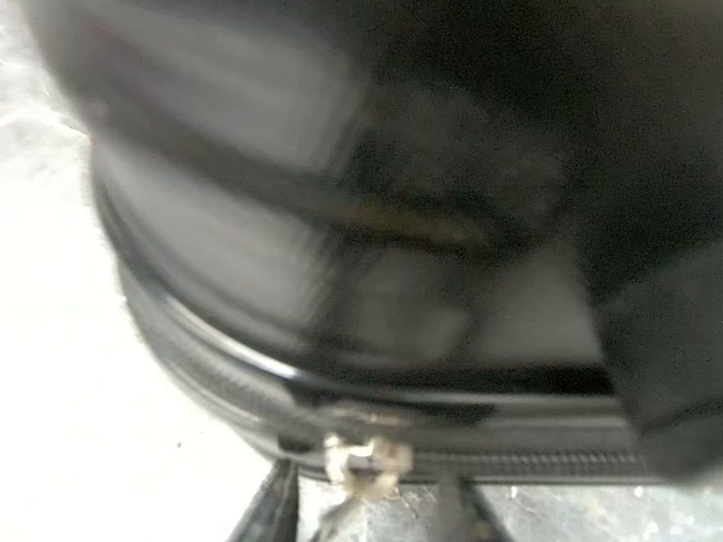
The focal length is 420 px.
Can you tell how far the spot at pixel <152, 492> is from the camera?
0.167 metres

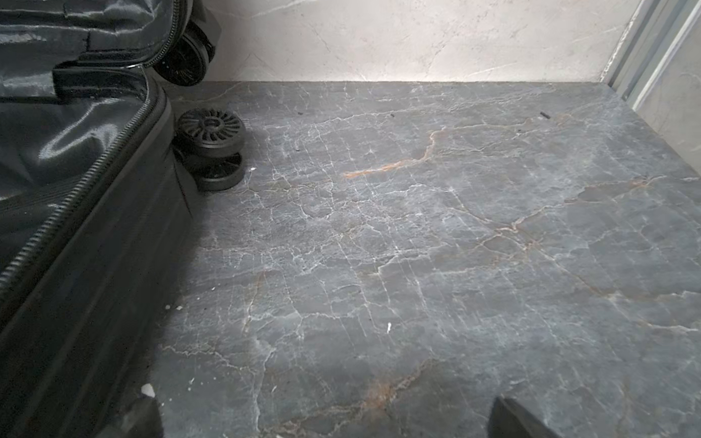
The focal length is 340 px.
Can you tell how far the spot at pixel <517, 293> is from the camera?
0.217 metres

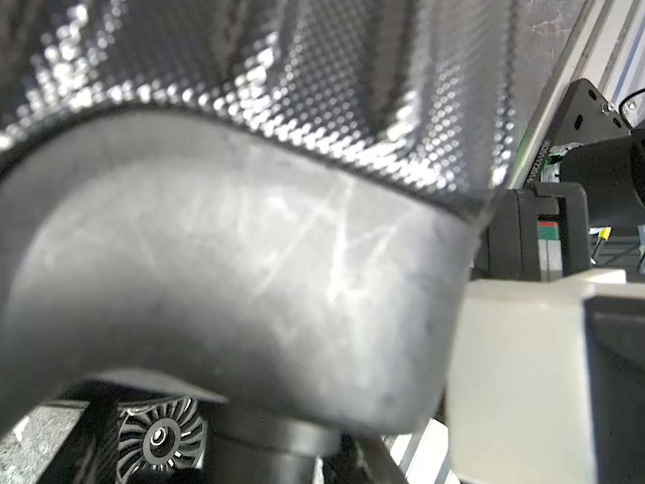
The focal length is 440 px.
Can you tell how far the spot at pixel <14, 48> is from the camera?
0.038 metres

